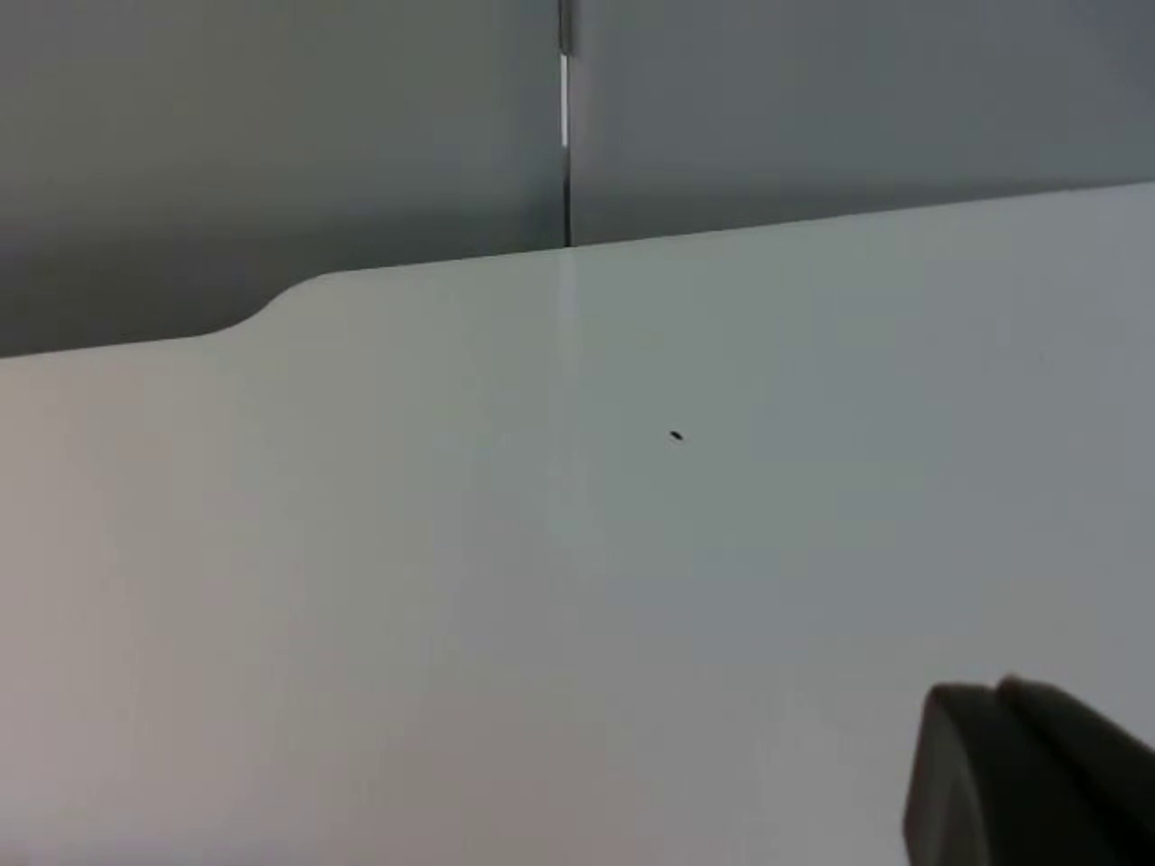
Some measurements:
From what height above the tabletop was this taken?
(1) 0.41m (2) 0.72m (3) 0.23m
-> (1)
